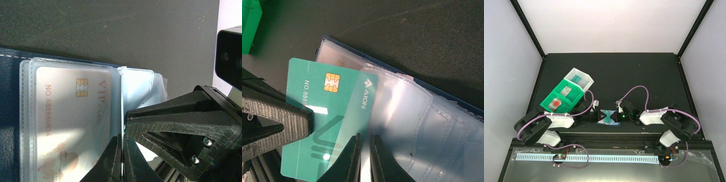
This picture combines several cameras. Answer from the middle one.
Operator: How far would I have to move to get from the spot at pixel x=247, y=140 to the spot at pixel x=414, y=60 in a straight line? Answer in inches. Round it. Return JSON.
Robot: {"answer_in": 4}
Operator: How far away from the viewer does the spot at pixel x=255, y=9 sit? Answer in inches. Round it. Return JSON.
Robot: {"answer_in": 9}
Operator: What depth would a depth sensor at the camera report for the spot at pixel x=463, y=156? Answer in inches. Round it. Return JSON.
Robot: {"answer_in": 3}
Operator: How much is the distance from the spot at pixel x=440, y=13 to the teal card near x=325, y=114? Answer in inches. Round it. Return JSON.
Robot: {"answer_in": 3}
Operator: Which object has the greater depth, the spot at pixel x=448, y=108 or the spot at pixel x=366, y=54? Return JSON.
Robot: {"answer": "spot at pixel x=366, y=54"}
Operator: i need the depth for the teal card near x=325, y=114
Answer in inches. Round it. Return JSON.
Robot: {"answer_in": 4}
